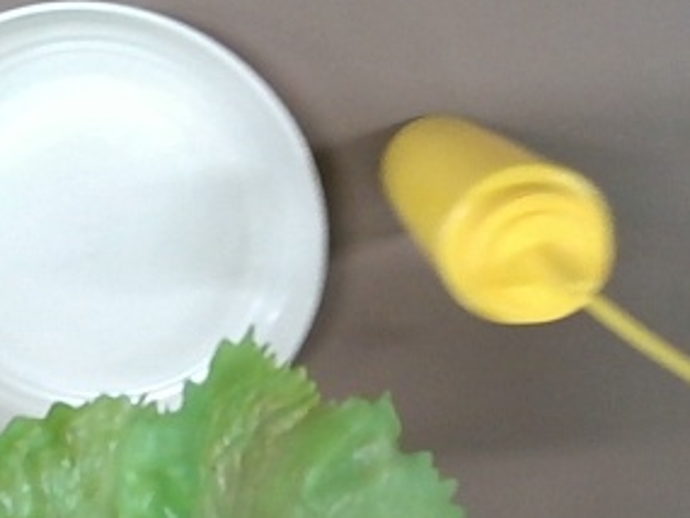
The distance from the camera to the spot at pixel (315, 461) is 16.5cm.
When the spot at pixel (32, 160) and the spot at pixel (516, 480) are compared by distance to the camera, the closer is the spot at pixel (32, 160).
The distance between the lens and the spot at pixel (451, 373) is 44.6cm.
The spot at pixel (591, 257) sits 27.0cm from the camera.
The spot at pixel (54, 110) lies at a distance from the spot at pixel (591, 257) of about 22.9cm.
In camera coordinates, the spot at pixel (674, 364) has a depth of 29.0cm.
